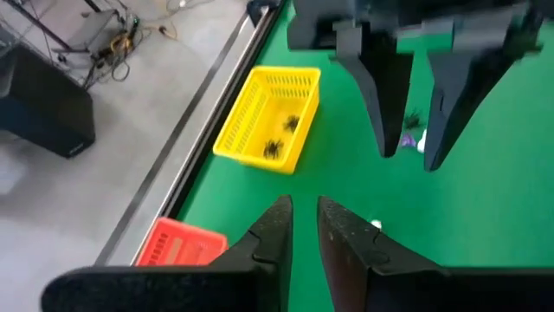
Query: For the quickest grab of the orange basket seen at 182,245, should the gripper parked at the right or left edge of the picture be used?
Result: left
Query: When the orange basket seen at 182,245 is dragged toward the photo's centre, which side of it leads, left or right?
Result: right
